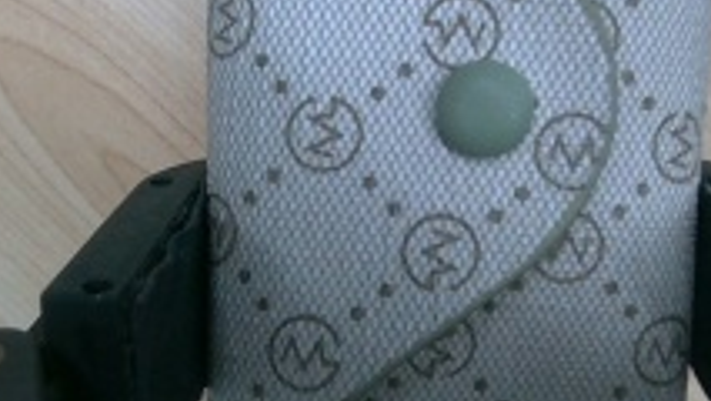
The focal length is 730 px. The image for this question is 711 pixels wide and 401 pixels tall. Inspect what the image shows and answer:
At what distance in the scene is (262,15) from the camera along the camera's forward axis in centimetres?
7.8

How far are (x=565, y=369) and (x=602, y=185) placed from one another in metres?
0.022

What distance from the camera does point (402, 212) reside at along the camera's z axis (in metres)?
0.080

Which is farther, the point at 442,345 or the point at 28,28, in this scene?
the point at 28,28

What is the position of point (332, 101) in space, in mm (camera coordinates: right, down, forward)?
(-2, -11, 79)

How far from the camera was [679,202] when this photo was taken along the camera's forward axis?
3.20 inches

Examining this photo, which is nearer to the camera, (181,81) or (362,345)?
(362,345)

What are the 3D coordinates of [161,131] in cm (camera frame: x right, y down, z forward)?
(-4.9, -1.8, 18.5)

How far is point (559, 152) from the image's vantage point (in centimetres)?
7.8

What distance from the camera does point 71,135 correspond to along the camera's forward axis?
182 millimetres

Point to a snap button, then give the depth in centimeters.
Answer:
(458, 91), 7.7 centimeters

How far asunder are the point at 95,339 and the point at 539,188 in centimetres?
4.7

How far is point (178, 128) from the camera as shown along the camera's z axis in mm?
186

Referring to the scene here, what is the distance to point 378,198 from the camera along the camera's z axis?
0.080m

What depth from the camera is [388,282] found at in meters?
0.082
